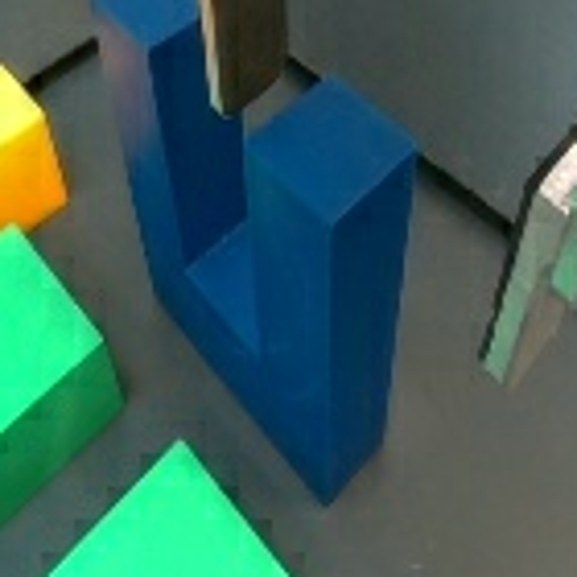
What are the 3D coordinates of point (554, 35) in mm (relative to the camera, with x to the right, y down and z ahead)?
(110, -79, 264)

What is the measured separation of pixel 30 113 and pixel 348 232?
17.4 centimetres

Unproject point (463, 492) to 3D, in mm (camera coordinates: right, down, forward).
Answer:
(60, 53, 217)

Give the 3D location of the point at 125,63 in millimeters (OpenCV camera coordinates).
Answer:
(-47, -49, 192)

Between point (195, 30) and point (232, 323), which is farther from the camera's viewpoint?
point (232, 323)

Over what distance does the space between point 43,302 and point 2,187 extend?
63 mm

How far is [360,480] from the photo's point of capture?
22.1 cm

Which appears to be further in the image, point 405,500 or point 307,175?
point 405,500

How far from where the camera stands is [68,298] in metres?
0.23

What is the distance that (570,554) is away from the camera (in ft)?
0.67

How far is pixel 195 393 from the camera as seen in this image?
0.24 m

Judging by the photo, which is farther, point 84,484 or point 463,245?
point 463,245

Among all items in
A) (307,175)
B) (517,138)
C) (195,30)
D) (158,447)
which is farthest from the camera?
(517,138)

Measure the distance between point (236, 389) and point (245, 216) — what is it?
0.05 m

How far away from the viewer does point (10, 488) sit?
0.21 metres

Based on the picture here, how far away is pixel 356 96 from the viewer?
164 millimetres

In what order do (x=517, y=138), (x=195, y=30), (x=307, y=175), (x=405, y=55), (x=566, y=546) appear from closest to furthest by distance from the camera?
(x=307, y=175), (x=195, y=30), (x=566, y=546), (x=517, y=138), (x=405, y=55)

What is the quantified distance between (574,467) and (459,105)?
0.13 metres

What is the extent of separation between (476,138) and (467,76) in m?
0.02

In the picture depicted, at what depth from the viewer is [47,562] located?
0.692 ft

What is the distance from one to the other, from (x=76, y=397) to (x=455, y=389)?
0.14m

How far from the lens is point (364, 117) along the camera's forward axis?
6.31 inches

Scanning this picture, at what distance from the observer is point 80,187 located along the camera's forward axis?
0.988 feet
